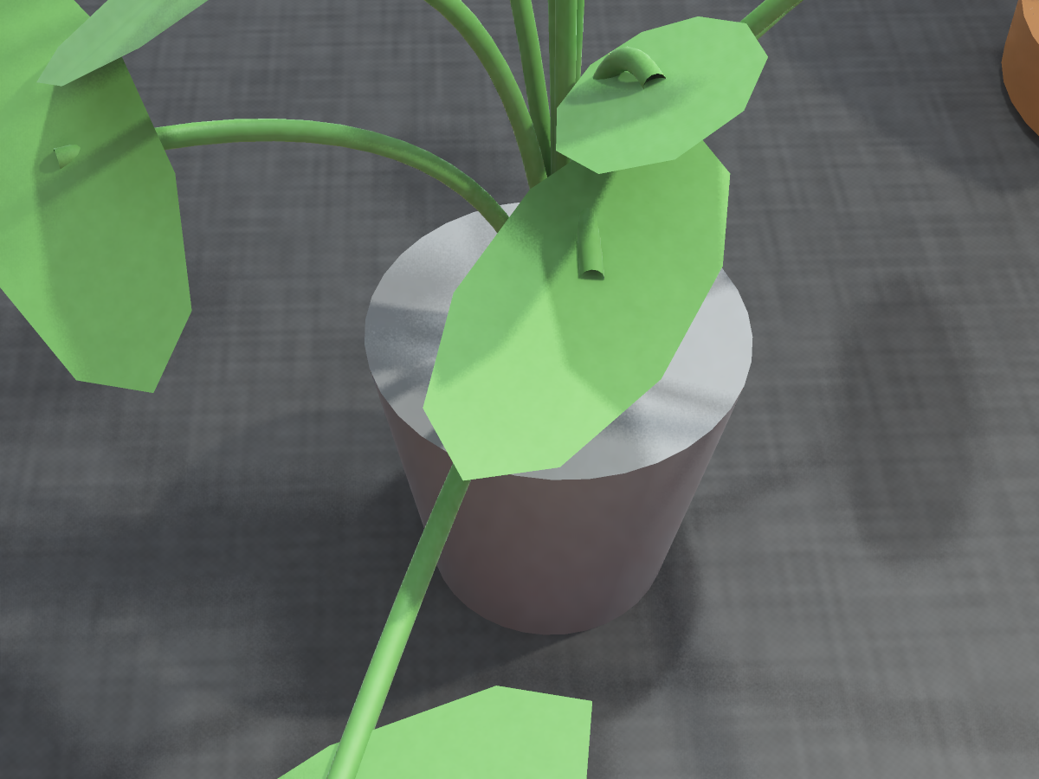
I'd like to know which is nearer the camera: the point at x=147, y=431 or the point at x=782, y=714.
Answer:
The point at x=782, y=714.
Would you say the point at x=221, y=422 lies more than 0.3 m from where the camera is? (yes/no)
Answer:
Yes.
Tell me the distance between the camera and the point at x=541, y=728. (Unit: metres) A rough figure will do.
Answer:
Approximately 0.22 m.
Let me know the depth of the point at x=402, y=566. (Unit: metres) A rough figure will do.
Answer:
Approximately 0.40 m.
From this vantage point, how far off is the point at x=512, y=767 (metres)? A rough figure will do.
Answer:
Approximately 0.21 m.
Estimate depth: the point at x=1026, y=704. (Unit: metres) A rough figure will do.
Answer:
Approximately 0.37 m.
